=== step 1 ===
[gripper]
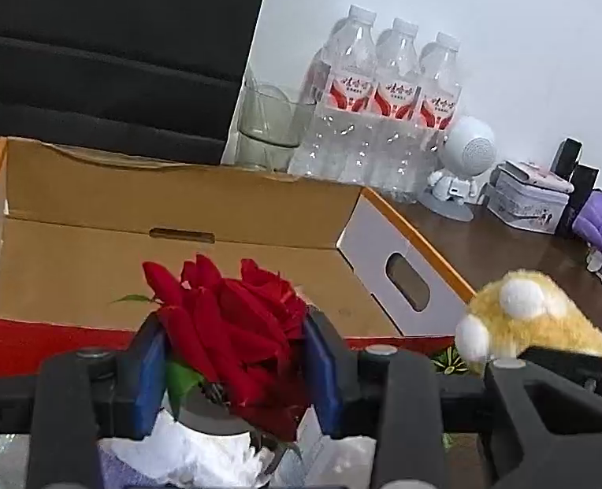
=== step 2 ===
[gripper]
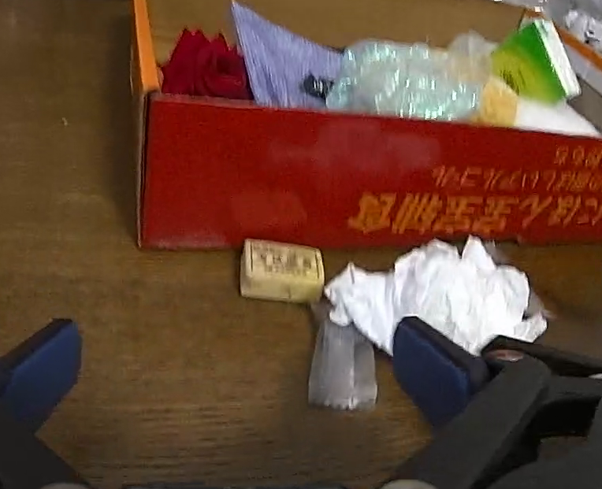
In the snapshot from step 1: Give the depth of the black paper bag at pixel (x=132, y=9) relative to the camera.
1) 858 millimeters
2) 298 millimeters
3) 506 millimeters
3
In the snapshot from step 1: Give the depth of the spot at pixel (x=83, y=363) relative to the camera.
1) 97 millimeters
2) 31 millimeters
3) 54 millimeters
1
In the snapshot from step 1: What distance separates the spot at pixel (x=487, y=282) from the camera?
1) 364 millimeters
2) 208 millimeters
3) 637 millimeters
3
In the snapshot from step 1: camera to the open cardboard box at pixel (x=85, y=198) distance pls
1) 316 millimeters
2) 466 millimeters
2
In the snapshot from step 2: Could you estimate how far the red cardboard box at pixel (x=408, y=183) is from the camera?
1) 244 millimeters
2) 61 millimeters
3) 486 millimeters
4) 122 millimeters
1
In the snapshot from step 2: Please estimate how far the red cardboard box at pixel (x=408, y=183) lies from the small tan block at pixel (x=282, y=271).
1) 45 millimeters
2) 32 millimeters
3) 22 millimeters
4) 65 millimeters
4
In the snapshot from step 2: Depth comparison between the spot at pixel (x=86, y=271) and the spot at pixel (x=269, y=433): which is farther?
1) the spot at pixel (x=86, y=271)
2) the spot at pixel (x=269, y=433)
1
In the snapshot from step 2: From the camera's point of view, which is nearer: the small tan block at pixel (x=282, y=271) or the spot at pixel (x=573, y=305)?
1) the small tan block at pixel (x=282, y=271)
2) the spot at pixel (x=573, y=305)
1
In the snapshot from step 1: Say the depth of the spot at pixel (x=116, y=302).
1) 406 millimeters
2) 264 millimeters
1
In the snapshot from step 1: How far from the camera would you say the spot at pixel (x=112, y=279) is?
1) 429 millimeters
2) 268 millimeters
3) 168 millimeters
1
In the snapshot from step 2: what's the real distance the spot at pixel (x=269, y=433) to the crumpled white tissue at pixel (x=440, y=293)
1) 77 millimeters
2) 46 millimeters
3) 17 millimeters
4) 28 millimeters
1
